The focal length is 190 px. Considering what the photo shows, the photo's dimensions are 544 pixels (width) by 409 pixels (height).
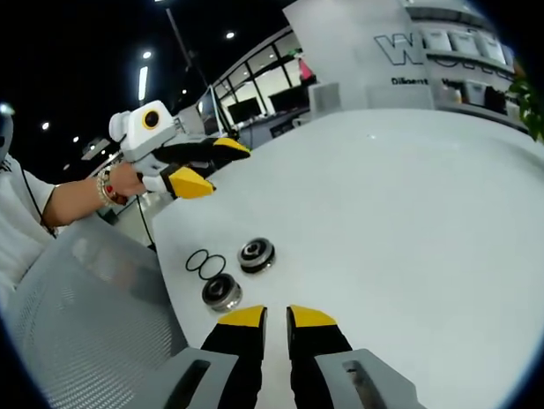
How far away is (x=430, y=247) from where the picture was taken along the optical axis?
132 mm

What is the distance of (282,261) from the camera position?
200 millimetres

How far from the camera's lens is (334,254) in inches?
7.12

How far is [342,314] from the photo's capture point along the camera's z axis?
12.4cm

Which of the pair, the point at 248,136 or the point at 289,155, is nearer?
the point at 289,155

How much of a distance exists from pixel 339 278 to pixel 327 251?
1.53 inches

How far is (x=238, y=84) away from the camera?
12.378ft

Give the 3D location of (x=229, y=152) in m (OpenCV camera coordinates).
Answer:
(-0.052, -0.064, 0.219)

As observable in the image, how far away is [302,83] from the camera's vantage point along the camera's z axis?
2.125 meters

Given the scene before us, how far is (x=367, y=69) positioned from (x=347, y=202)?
2.662 m

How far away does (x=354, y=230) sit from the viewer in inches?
7.82

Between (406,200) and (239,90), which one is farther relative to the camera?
(239,90)

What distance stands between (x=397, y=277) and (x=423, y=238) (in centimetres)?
6.0

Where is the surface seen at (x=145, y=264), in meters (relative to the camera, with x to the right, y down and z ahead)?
(-0.253, 0.116, 0.296)

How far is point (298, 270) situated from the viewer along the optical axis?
0.181 metres

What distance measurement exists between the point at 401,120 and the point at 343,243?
636 millimetres

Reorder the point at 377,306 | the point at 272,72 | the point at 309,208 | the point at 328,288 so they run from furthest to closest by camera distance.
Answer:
the point at 272,72, the point at 309,208, the point at 328,288, the point at 377,306

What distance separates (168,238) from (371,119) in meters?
0.809

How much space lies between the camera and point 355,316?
11.7cm

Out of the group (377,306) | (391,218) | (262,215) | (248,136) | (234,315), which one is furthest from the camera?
(248,136)

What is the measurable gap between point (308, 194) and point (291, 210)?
0.045 metres

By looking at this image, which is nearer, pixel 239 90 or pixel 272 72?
pixel 272 72

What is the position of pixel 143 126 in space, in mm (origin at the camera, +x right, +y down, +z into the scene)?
(-158, -98, 175)
